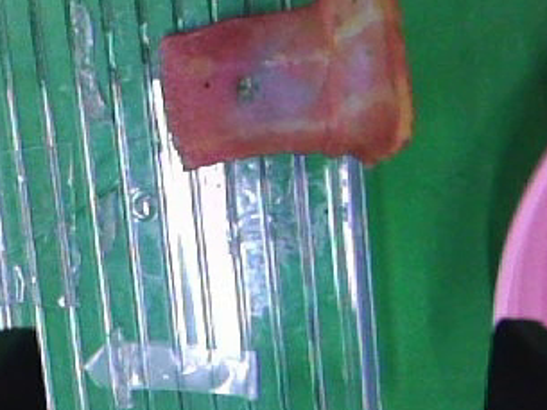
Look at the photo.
Question: distance camera point column 101, row 405
Give it in mm. Number only.
Answer: 291

Question: Please tell me the depth of point column 95, row 205 as seen from the camera. Give it in mm. Number only.
Answer: 278

Question: Camera-to-point column 278, row 312 range, in mm? Number only.
Answer: 281

Question: What's the depth to point column 108, row 129, in mm? Number only.
Answer: 273

Question: For this image, is point column 375, row 170 less than 200 mm away from the camera?
Answer: no

Question: How far does the camera sit from point column 86, row 17, in mm? Number only.
Answer: 266

Question: How far does point column 436, row 369 lie from the point of view of this shot, in mm? Number only.
Answer: 283

